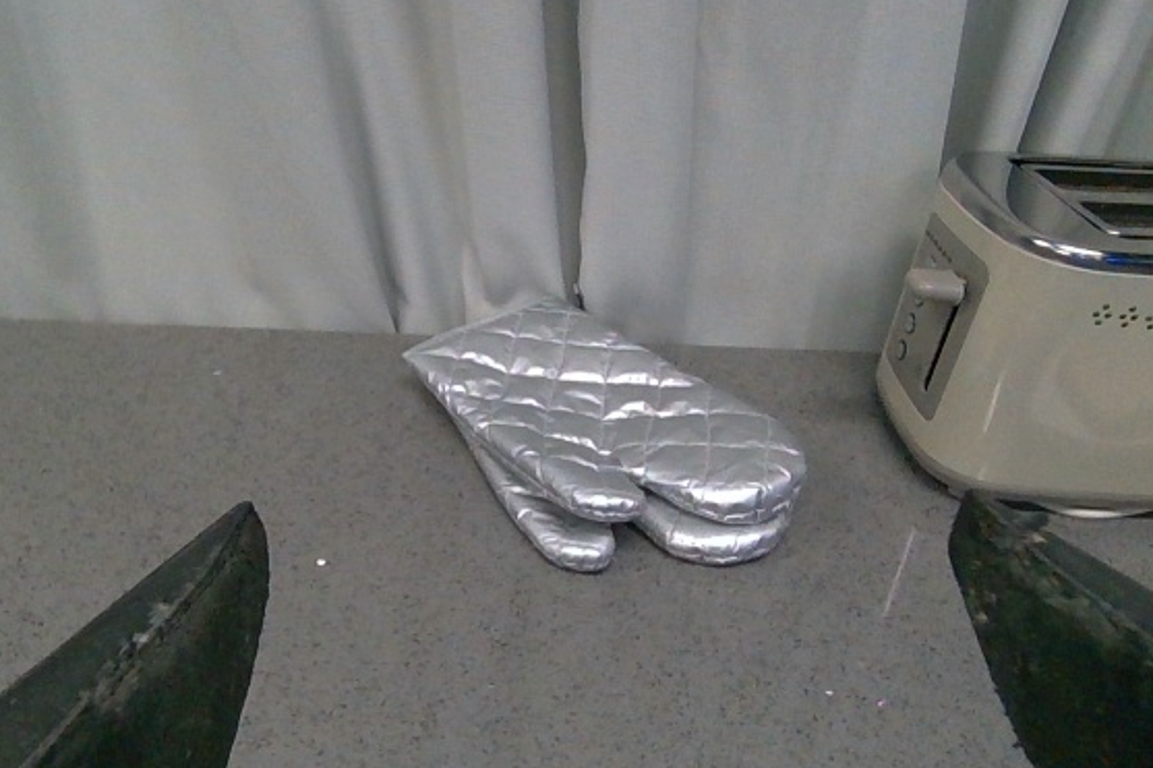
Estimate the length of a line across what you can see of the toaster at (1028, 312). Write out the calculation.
Real span ≈ 22.1 cm
Endpoints: (1028, 158), (1028, 499)
Apparent span = 499 - 158 = 341 px
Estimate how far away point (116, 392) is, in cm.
61.2
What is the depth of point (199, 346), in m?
0.670
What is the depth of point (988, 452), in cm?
49.9
